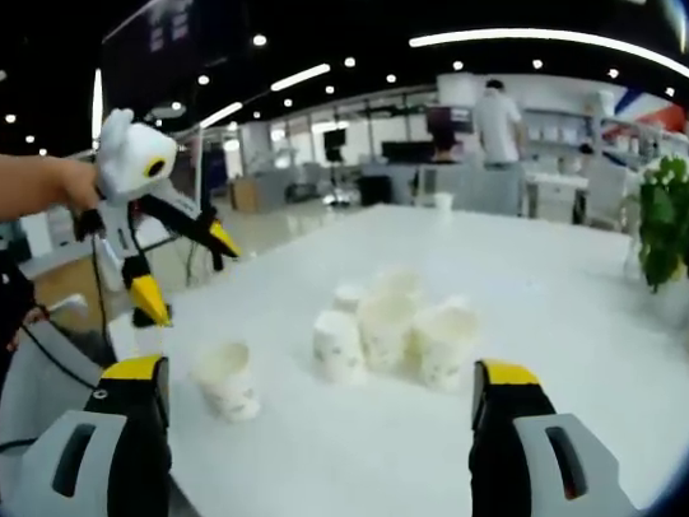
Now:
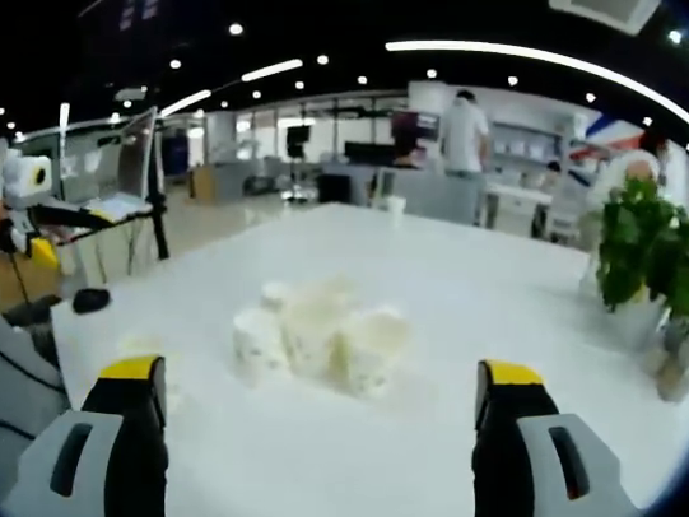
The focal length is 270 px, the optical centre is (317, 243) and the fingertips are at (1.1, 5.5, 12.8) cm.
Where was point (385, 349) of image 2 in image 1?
[457, 341]
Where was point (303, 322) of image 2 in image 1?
[378, 320]
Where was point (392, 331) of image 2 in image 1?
[463, 323]
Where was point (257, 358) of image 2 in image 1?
[338, 357]
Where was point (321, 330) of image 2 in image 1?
[396, 326]
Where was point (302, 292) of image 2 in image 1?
[373, 291]
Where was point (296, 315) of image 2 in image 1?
[370, 313]
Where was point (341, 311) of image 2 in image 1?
[413, 307]
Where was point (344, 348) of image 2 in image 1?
[418, 342]
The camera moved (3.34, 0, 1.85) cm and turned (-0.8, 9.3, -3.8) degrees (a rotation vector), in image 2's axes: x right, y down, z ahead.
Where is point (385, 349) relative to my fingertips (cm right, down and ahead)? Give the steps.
Match in image 1: (457, 341)
Lens distortion: too large to triangulate
Estimated depth ≈ 25.1 cm
Right of the camera ≈ 6.8 cm
Down from the camera ≈ 10.7 cm
From the fingertips = (right, down, depth) - fingertips = (6.8, 10.7, 25.1) - (1.1, 5.5, 12.8) = (5.7, 5.2, 12.3) cm
Between the fingers? no
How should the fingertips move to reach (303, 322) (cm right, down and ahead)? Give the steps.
Match in image 1: (378, 320)
Lens distortion: too large to triangulate
Estimated depth ≈ 29.4 cm
Right of the camera ≈ -1.5 cm
Down from the camera ≈ 8.9 cm
From the fingertips = (right, down, depth) - fingertips = (-1.5, 8.9, 29.4) - (1.1, 5.5, 12.8) = (-2.6, 3.4, 16.6) cm
Between the fingers? no
